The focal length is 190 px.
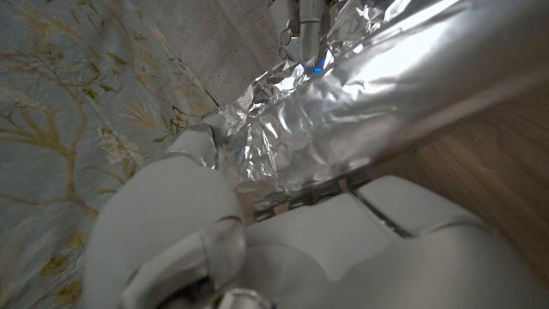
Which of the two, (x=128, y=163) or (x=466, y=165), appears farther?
(x=128, y=163)

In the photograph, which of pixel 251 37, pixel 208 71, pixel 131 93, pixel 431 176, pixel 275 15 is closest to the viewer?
pixel 275 15

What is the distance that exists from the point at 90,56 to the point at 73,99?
0.154 metres

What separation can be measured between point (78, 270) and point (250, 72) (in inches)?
29.51

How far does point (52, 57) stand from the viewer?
15.80 inches

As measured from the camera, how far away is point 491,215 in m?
0.148

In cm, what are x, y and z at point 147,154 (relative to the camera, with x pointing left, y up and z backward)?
(30.3, 1.2, -47.2)

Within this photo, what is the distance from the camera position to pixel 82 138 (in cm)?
37.5

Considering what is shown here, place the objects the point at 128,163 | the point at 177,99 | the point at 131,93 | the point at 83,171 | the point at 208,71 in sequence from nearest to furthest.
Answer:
1. the point at 83,171
2. the point at 128,163
3. the point at 131,93
4. the point at 177,99
5. the point at 208,71

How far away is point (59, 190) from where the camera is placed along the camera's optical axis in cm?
31.4

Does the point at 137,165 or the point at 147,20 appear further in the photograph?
the point at 147,20

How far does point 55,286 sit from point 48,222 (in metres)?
0.085

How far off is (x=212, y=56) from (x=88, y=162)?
0.650 metres

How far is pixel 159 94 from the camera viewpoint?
60.9 cm

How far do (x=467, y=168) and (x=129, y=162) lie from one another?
0.566 m

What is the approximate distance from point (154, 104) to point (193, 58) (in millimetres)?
414

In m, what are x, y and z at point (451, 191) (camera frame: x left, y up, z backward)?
(-0.177, -0.029, -0.186)

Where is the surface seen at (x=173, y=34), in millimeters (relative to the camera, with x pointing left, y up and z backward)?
(447, 529, -883)

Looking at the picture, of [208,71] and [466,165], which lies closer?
[466,165]

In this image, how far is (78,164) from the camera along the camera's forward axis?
350 mm

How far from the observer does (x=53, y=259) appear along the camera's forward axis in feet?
0.918

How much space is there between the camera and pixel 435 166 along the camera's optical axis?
22.8cm

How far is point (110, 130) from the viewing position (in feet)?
1.396
